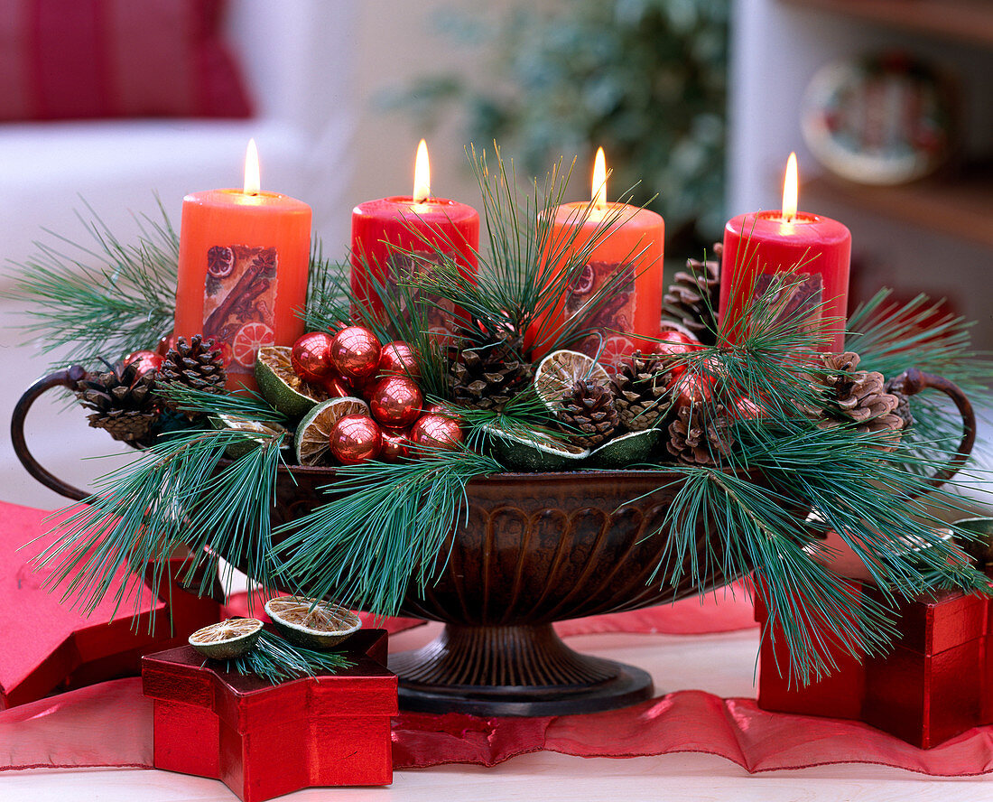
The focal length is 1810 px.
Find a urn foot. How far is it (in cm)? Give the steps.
Location: (513, 674)
Edge pixels: (389, 666), (652, 682)
Size in the image = √((652 - 389)² + (682 - 666)²) = 263 px
Actual size ≈ 14.3 cm
Distance = focal length × actual size / size in the image = 1810 × 14.3 / 263 = 98.4 cm
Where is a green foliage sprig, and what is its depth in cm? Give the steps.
Location: (172, 513)
Edge pixels: (50, 576), (282, 459)
Size in the image = √((282 - 50)² + (576 - 459)²) = 260 px
Actual size ≈ 13.2 cm
Distance = focal length × actual size / size in the image = 1810 × 13.2 / 260 = 91.9 cm
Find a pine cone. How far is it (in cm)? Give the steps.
Location: (696, 297)
Edge pixels: (689, 331), (715, 243)
Size in the image = √((715 - 689)² + (331 - 243)²) = 92 px
Actual size ≈ 5.4 cm
Distance = focal length × actual size / size in the image = 1810 × 5.4 / 92 = 106.2 cm
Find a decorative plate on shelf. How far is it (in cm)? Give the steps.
Location: (879, 119)
Edge pixels: (802, 116), (952, 121)
Size in the image = √((952 - 802)² + (121 - 116)²) = 150 px
Actual size ≈ 20.5 cm
Distance = focal length × actual size / size in the image = 1810 × 20.5 / 150 = 247.4 cm
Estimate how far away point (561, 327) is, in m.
0.949
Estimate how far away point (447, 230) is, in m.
0.959
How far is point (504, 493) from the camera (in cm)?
87.5
